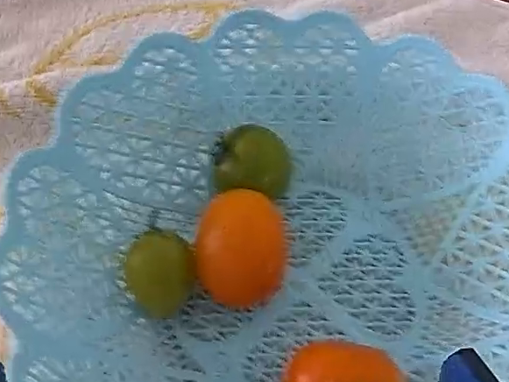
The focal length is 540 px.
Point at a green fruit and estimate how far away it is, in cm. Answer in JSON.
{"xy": [250, 155], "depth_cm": 21.4}
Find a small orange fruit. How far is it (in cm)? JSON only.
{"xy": [240, 242], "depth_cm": 19.0}
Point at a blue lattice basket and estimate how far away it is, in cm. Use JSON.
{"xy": [440, 234], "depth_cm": 21.8}
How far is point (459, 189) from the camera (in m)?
0.22
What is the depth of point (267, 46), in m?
0.23
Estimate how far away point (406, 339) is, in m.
0.20
